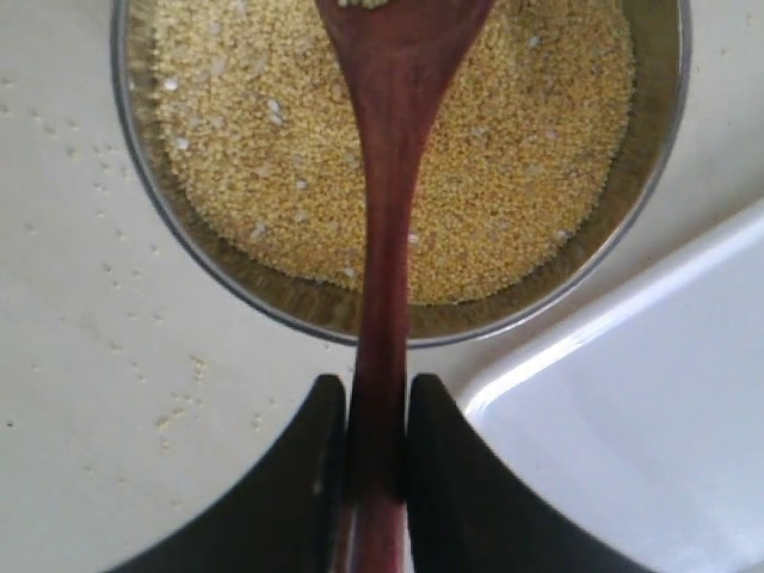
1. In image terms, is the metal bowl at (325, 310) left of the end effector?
Yes
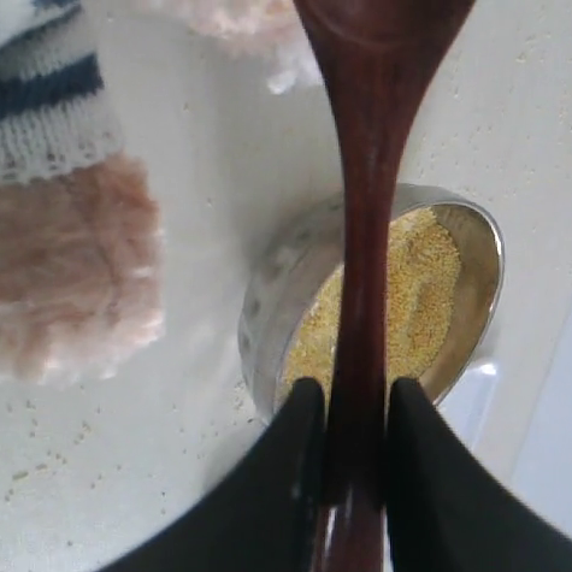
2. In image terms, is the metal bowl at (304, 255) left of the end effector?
Yes
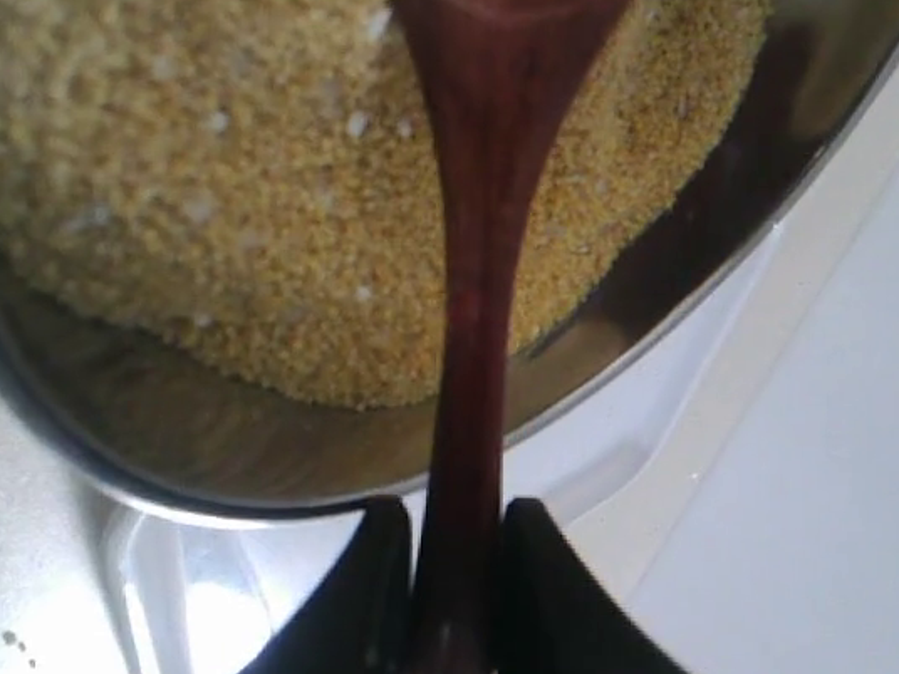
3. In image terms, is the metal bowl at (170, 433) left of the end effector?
Yes
